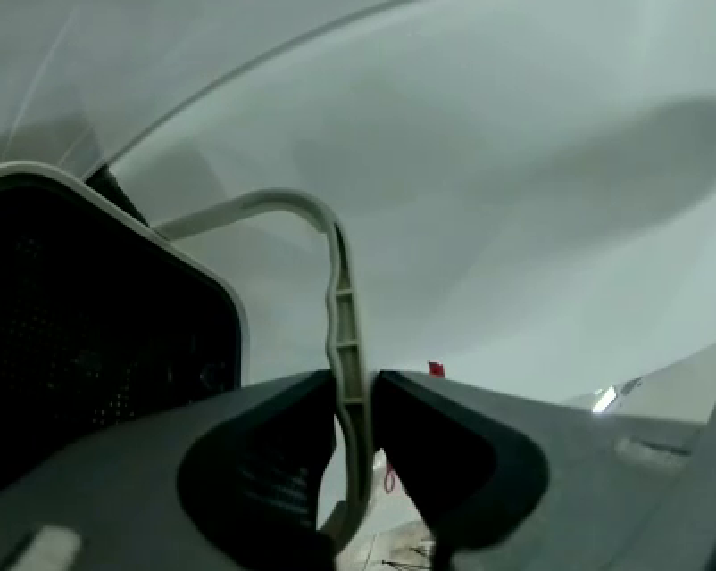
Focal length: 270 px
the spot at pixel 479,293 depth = 40 cm
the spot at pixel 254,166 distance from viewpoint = 28 cm
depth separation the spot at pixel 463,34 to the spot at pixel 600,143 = 5 cm
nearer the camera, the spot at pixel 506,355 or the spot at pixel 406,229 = the spot at pixel 406,229
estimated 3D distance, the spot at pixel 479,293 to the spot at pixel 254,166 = 37 cm
